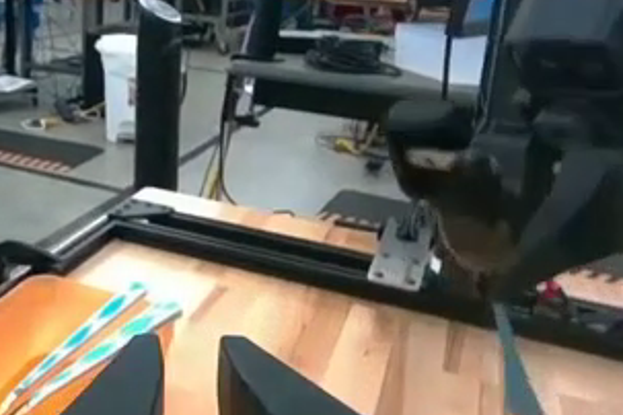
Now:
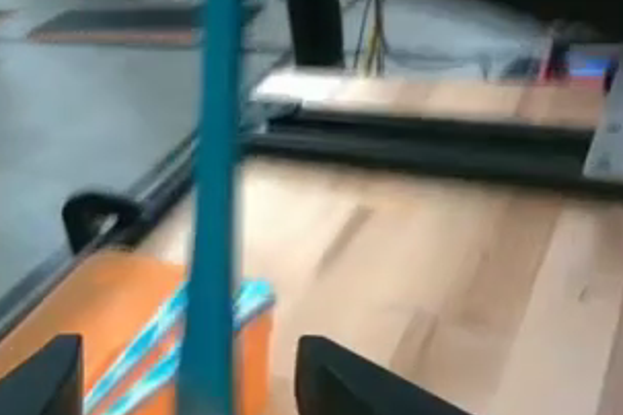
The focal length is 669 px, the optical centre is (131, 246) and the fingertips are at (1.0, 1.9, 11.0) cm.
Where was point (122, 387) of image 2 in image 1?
[62, 366]
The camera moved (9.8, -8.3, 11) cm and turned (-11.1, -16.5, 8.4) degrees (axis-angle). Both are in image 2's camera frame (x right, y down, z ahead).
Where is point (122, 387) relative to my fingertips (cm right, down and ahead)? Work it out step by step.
In image 1: (62, 366)
Lens distortion: small
Without the rotation = (62, 366) rotated by (11.1, 16.5, -8.4) degrees = (265, 230)
Disparity in y = 230 - 387 = -157 px
Pixels from centre = 230 - 246 = -16 px
Depth = (focal length * move down - pixels from centre * move ahead) / disparity = (669 * (-8.3) - (-16) * 11) / (-157) = (-5552.7 - (-176)) / (-157) = -5376.7 / (-157) = 34.2 cm
Right of the camera = (x - centre x) * depth / focal length = (122 - 131) * 34.2 / 669 = -0.5 cm
Down from the camera = (y - centre y) * depth / focal length = (387 - 246) * 34.2 / 669 = 7.2 cm
Offset = (right, down, depth) - fingertips = (-0.5, 7.2, 34.2) - (1.0, 1.9, 11.0) = (-1.5, 5.3, 23.2) cm
Would the fingertips close on that exact spot? no
